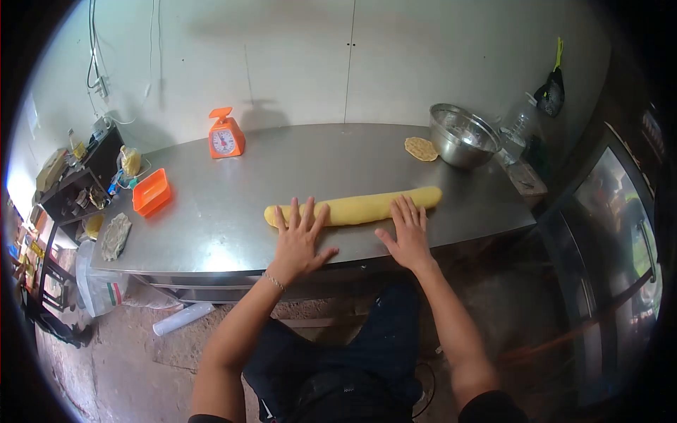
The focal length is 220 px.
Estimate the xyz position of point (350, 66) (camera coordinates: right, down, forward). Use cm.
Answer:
(4.2, -52.6, 65.3)

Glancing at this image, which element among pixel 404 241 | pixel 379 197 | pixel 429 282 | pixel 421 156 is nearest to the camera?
pixel 429 282

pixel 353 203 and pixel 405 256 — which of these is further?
pixel 353 203

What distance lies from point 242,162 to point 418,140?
0.682 metres

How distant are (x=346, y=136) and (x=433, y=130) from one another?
0.328 meters

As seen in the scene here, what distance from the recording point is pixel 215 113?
0.581 metres

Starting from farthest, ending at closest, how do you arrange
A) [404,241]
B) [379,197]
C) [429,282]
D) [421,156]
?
1. [421,156]
2. [379,197]
3. [404,241]
4. [429,282]

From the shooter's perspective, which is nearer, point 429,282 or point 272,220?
point 429,282

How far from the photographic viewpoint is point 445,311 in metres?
0.395

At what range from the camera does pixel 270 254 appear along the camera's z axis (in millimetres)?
500

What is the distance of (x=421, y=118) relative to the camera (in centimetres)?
79.2

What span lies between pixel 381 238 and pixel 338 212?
0.387ft

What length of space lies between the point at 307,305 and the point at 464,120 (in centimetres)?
121.8

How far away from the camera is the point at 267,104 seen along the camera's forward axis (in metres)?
0.691

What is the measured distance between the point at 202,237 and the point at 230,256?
0.340 feet

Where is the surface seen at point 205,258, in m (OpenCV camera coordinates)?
(-0.336, 0.116, 0.463)

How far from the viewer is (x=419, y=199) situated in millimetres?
558

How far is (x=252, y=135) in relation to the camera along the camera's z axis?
0.725m

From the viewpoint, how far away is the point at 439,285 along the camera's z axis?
0.424 metres

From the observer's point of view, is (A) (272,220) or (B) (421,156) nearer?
(A) (272,220)

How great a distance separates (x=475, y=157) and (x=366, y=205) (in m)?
0.481

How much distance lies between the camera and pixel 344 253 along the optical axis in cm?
50.8

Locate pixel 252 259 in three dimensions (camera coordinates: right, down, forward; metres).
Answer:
(-0.207, 0.113, 0.484)
